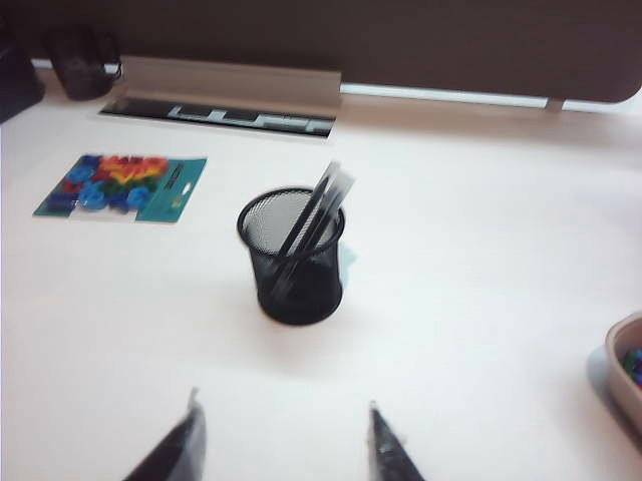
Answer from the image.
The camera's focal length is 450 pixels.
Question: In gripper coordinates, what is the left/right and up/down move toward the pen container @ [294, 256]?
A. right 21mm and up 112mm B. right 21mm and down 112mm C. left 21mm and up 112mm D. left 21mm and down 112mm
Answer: D.

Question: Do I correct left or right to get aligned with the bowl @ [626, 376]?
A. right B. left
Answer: A.

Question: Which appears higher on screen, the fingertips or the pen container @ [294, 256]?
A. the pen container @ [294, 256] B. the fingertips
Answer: A.

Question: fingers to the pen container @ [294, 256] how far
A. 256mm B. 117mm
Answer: A.

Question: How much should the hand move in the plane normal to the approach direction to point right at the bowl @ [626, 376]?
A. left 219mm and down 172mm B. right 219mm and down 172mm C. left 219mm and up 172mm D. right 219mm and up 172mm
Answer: B.

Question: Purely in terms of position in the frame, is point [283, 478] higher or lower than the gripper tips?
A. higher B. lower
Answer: B.

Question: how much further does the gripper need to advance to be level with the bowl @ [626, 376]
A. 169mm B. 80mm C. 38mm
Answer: A.

